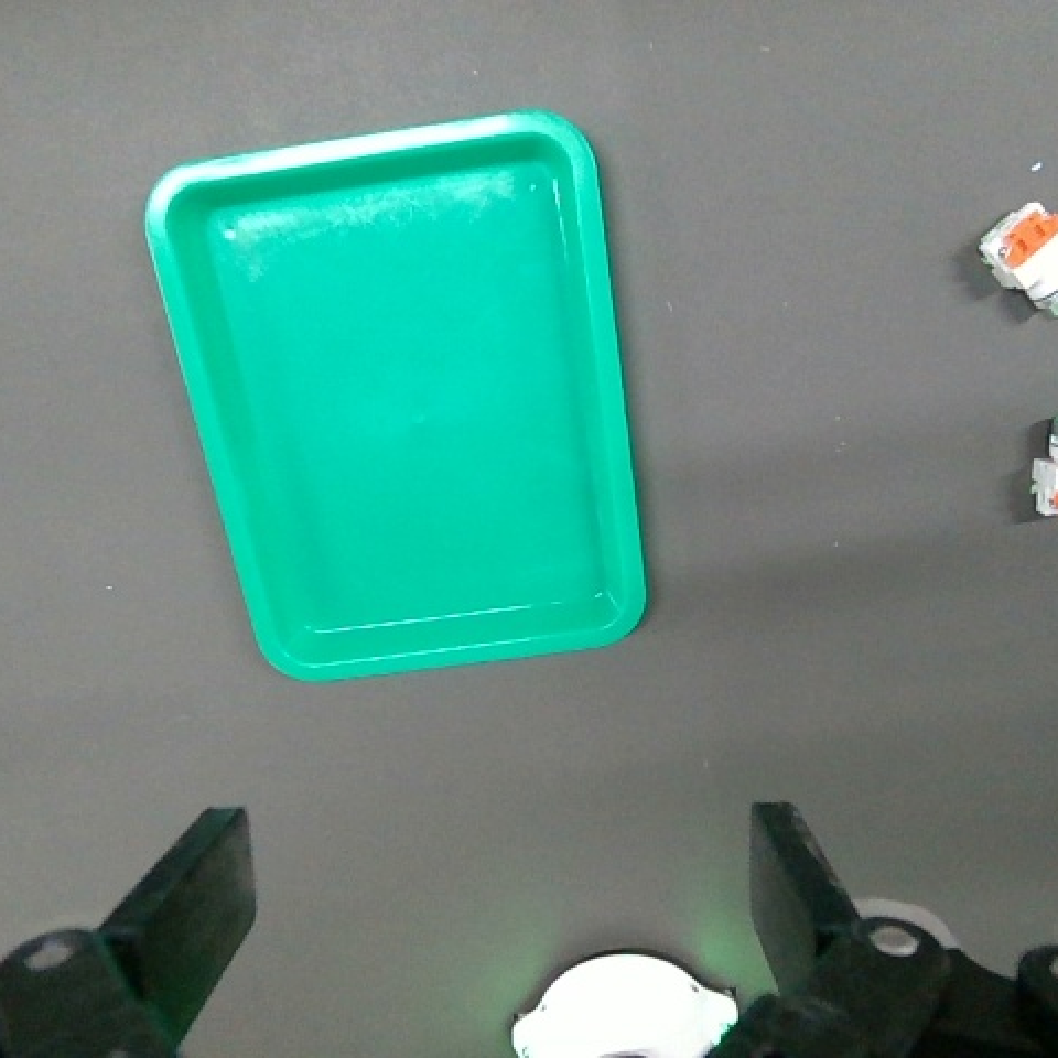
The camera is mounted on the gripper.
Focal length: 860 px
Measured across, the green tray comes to 26.9 centimetres.
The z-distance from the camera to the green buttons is 49.5 centimetres.
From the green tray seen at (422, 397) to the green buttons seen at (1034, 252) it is 37.9 centimetres.
